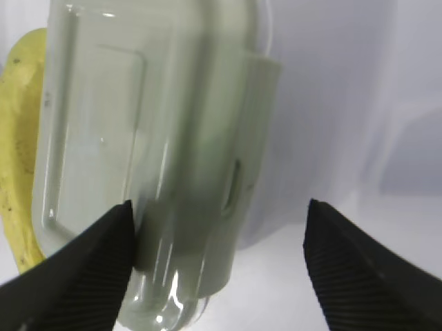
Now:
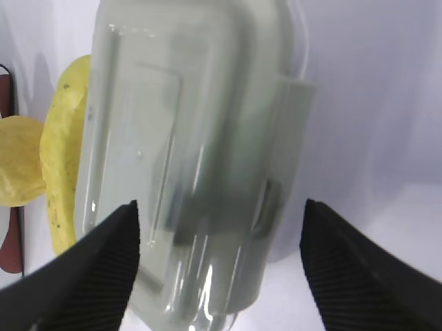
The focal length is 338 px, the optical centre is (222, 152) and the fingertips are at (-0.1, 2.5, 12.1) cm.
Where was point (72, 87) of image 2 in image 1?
[23, 62]
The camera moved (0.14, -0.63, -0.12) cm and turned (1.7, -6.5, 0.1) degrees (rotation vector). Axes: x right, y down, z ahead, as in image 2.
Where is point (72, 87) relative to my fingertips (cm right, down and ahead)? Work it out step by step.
Match in image 1: (23, 62)
Lens distortion: small
With the camera's turn undone = (23, 62) rotated by (-1.7, 6.5, -0.1) degrees = (73, 78)
Parallax in y = 78 − 87 = -9 px, too small to triangulate
Estimated depth ≈ 21.9 cm
Right of the camera = (x − centre x) × depth / focal length = (72 − 222) × 21.9 / 338 = -9.7 cm
Down from the camera = (y − centre y) × depth / focal length = (87 − 152) × 21.9 / 338 = -4.2 cm
Offset = (right, down, depth) − fingertips = (-9.7, -4.2, 21.9) − (-0.1, 2.5, 12.1) = (-9.6, -6.7, 9.8) cm
Is that point where the fingertips would close? no
